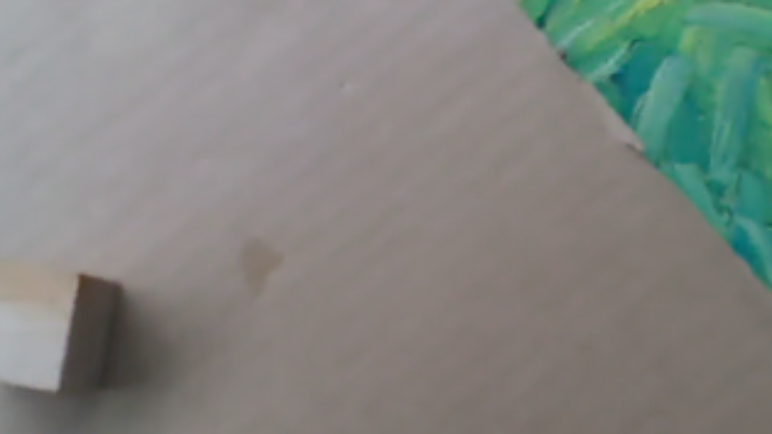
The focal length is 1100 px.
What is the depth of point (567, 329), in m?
0.303
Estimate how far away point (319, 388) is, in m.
0.303
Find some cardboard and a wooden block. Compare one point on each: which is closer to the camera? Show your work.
Cardboard: at (248, 111), depth: about 31.2 cm
Wooden block: at (30, 310), depth: about 27.7 cm
Depths: 27.7 < 31.2
Closer to the camera: wooden block
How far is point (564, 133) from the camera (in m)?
0.310
